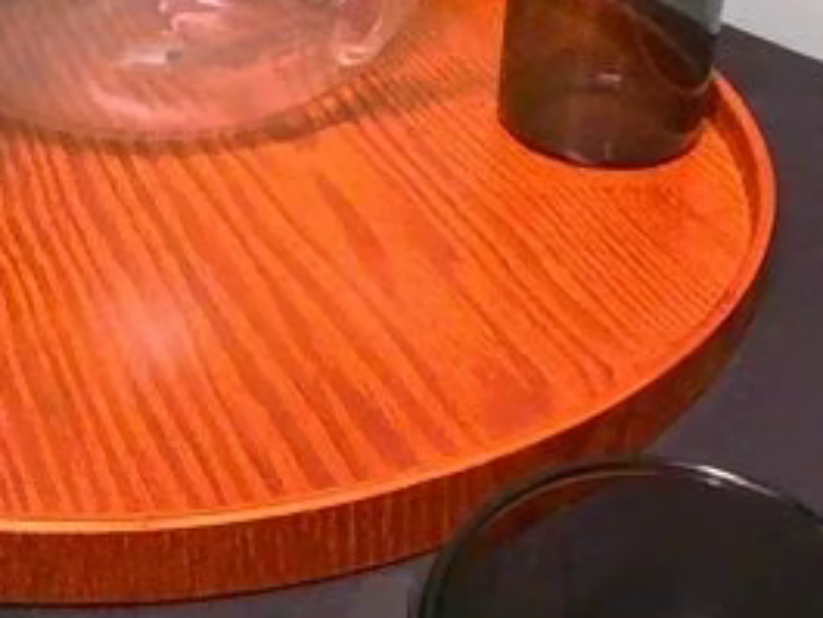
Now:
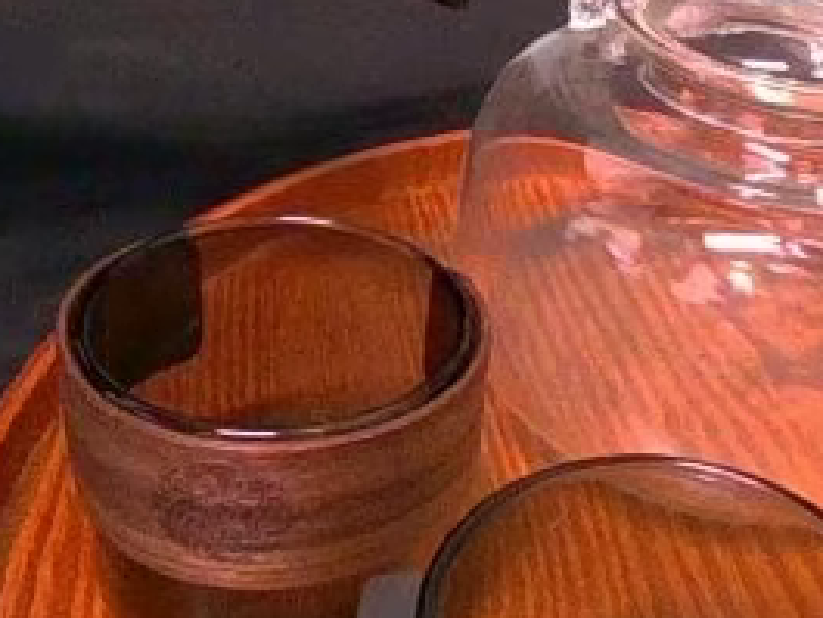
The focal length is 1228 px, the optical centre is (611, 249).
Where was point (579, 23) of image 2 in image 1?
out of view
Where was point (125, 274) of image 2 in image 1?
out of view
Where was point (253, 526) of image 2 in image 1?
out of view
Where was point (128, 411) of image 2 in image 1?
out of view
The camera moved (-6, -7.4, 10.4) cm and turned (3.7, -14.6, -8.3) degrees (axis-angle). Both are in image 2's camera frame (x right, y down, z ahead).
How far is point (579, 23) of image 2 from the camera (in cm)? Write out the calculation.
In image 1: out of view, so can't triangulate
Estimated depth ≈ 28.4 cm
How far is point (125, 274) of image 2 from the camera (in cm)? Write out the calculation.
In image 1: out of view, so can't triangulate
Estimated depth ≈ 21.7 cm
